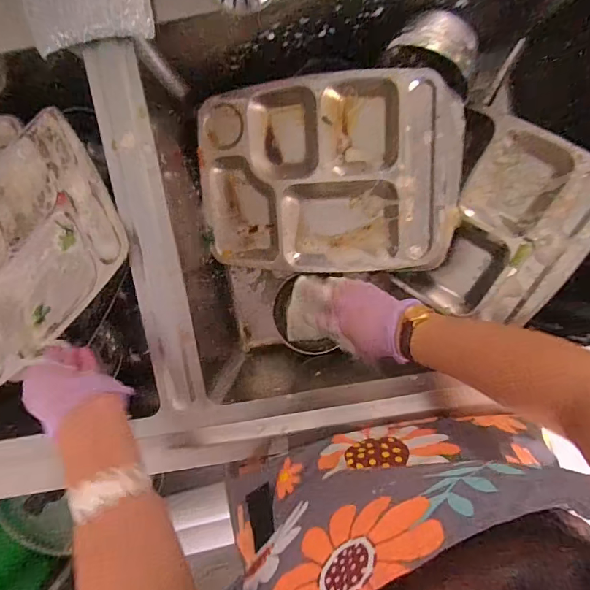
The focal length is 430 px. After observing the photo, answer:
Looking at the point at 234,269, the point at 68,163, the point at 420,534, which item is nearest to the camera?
the point at 420,534

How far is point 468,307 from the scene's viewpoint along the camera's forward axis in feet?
1.842

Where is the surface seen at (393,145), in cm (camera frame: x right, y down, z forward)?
(12.6, -19.0, 54.2)

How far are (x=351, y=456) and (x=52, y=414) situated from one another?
10.45 inches

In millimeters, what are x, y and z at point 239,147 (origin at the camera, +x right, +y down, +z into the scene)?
(-78, -208, 600)

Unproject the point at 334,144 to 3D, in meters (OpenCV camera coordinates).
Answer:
(0.052, -0.199, 0.565)

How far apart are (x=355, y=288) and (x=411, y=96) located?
0.239m

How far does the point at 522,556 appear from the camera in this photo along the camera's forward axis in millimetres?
183

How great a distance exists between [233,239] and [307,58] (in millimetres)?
266

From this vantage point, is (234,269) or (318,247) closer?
(318,247)

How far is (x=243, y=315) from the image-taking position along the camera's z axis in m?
0.705

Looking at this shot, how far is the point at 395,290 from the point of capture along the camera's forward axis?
64.3cm

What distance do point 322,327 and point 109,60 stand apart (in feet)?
1.216

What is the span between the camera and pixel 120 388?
39.5cm

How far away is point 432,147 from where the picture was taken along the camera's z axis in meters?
0.514

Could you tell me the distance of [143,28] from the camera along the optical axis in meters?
0.421

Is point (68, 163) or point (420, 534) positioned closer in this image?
point (420, 534)

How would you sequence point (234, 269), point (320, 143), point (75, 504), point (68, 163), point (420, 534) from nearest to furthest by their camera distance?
point (420, 534)
point (75, 504)
point (68, 163)
point (320, 143)
point (234, 269)

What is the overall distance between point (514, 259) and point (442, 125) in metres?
0.185

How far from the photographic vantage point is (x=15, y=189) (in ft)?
1.773

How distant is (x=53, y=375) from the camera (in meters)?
0.387

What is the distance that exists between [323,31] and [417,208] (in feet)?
0.786
